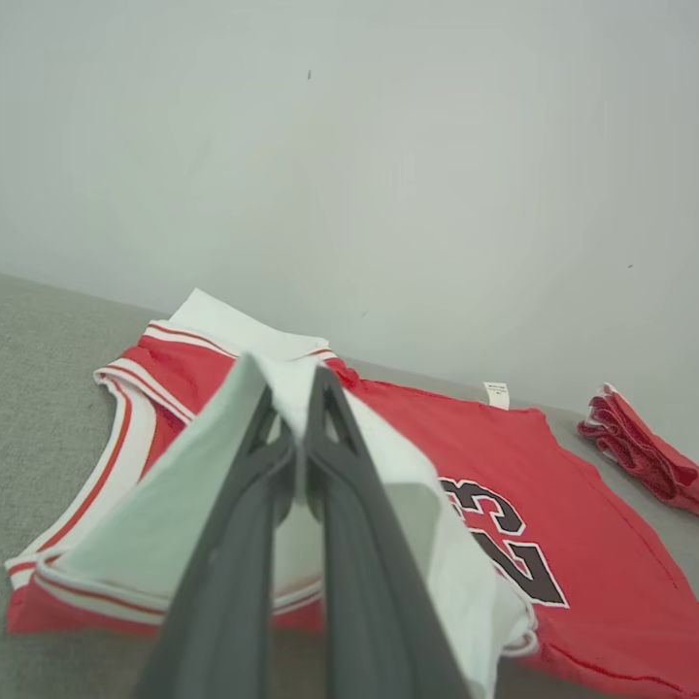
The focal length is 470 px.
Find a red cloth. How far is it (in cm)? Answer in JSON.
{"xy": [695, 491], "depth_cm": 39.9}
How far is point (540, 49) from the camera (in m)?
0.512
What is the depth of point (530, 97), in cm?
53.7
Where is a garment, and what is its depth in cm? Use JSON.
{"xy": [635, 642], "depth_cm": 24.9}
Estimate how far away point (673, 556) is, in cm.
34.8
